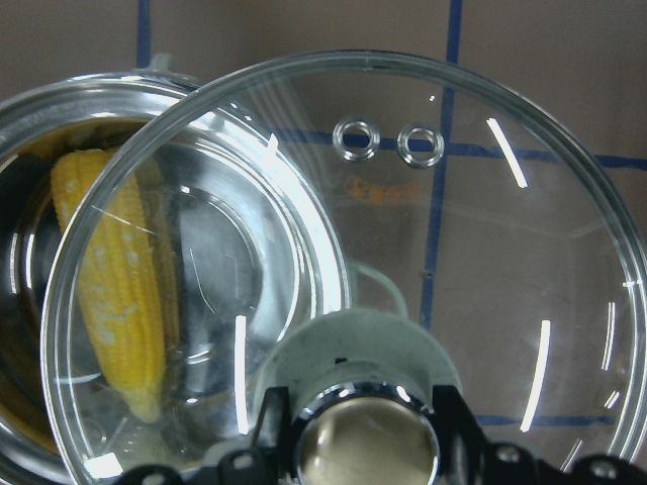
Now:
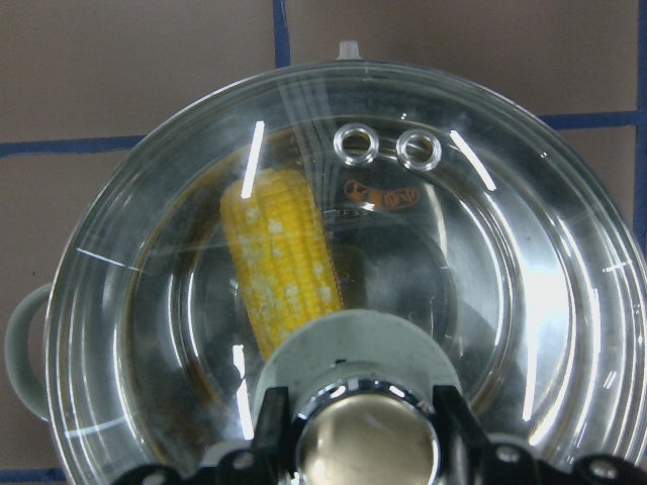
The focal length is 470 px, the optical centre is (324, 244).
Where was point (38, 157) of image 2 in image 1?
out of view
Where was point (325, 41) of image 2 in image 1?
[182, 48]
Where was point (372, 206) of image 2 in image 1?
[190, 193]
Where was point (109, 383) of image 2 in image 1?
out of view
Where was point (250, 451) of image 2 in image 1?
on the gripper
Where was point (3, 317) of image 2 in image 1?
out of view
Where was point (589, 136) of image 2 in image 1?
[397, 158]
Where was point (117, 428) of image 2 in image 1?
out of view
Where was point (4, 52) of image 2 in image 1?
out of view
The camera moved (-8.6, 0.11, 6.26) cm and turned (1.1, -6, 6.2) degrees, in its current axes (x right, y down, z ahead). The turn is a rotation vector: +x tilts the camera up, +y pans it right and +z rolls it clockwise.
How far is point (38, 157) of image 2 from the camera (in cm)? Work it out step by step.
Same point in image 1: out of view, so can't triangulate
Depth ≈ 31.9 cm
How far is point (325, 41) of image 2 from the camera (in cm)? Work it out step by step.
Same point in image 1: (182, 48)
Lens distortion: small
Corrected for the turn = (182, 48) rotated by (-1.1, 6, -6.2) degrees = (216, 77)
Parallax in x = 216 − 325 = -109 px
Pixels from centre = 216 − 324 = -108 px
Depth = (focal length × move right − pixels from centre × move ahead) ÷ parallax = (470 × (-8.6) − (-108) × 6.26) ÷ (-109) = (-4042 − (-676.08)) ÷ (-109) = -3365.92 ÷ (-109) = 30.9 cm
